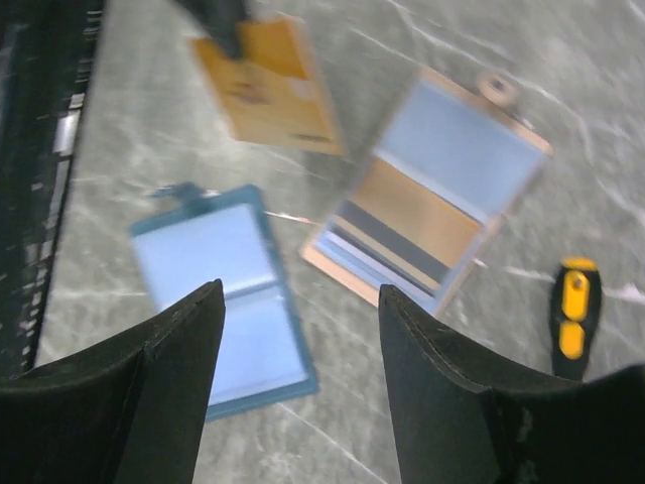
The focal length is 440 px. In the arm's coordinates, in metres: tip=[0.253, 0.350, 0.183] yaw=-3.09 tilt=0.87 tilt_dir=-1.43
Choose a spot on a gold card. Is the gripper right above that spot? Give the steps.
Gold card: pixel (270, 91)
Going straight down, the gripper lands at: (332, 264)
Gap right in the picture: about -0.015 m
Gap up in the picture: about 0.078 m
Picture right, in the arm's axes = (cos(yaw), sin(yaw)) = (cos(-3.09), sin(-3.09)) = (-0.999, -0.052)
Picture up, in the arm's axes = (-sin(yaw), cos(yaw)) = (0.052, -0.999)
Move = gap right * picture right + gap up * picture up = -0.015 * (-0.999, -0.052) + 0.078 * (0.052, -0.999) = (0.019, -0.077) m
Target = tip + move = (0.253, 0.350) + (0.019, -0.077) = (0.272, 0.273) m
Length of the move = sqrt(0.019^2 + (-0.077)^2) = 0.079 m
Lined up (within 0.02 m)? 0.079 >= 0.02, so no
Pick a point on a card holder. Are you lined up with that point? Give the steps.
Card holder: pixel (202, 242)
Going straight down, the gripper lands at: (332, 264)
Gap right in the picture: about -0.091 m
Gap up in the picture: about 0.016 m
Picture right, in the arm's axes = (cos(yaw), sin(yaw)) = (cos(-3.09), sin(-3.09)) = (-0.999, -0.052)
Picture up, in the arm's axes = (-sin(yaw), cos(yaw)) = (0.052, -0.999)
Move = gap right * picture right + gap up * picture up = -0.091 * (-0.999, -0.052) + 0.016 * (0.052, -0.999) = (0.092, -0.011) m
Target = tip + move = (0.253, 0.350) + (0.092, -0.011) = (0.345, 0.339) m
Length of the move = sqrt(0.092^2 + (-0.011)^2) = 0.093 m
Lined up (within 0.02 m)? 0.093 >= 0.02, so no
